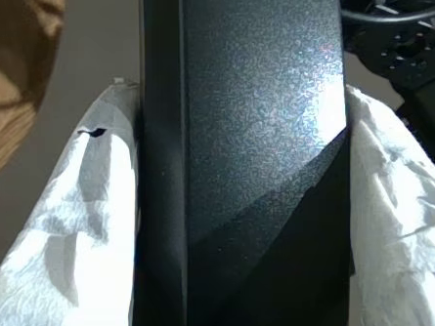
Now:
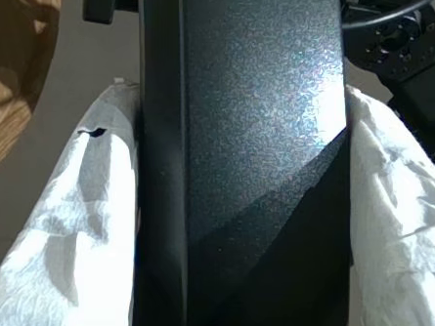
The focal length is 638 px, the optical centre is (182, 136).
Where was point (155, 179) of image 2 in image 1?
on the gripper
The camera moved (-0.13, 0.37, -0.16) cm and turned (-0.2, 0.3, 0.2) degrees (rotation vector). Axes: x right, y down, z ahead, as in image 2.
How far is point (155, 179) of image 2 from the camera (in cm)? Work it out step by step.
In image 1: it moves with the camera, so can't triangulate
Depth ≈ 9.7 cm
